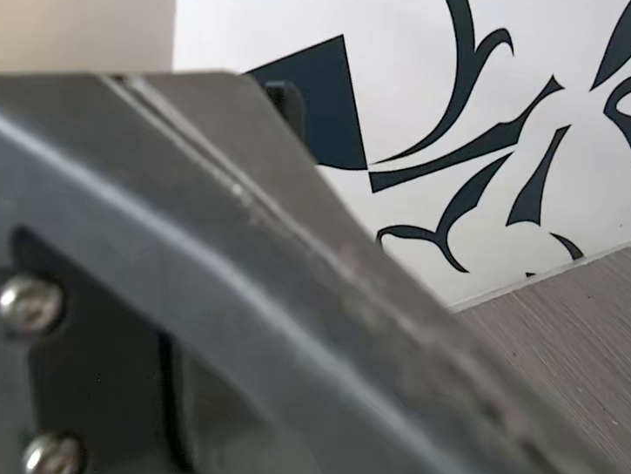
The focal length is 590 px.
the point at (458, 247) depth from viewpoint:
719 millimetres.
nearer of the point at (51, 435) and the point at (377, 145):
The point at (51, 435).
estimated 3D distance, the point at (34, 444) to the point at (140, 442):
14 millimetres.
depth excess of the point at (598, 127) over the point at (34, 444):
625 millimetres.
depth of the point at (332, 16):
565 millimetres.
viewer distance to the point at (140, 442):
78 millimetres.
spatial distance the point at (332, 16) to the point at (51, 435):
540 millimetres.
